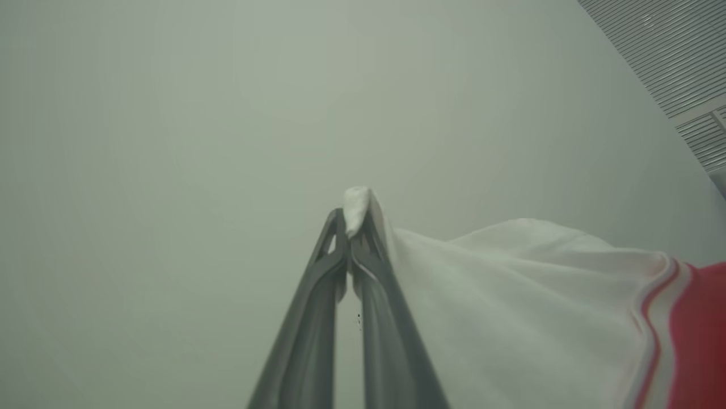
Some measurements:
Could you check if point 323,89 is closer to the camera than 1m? Yes.
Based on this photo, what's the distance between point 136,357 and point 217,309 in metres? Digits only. 0.131
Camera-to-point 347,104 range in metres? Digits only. 0.458
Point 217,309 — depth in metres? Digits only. 0.383
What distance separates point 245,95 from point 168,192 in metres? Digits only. 0.186
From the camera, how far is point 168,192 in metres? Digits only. 0.398
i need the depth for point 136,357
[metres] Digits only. 0.370
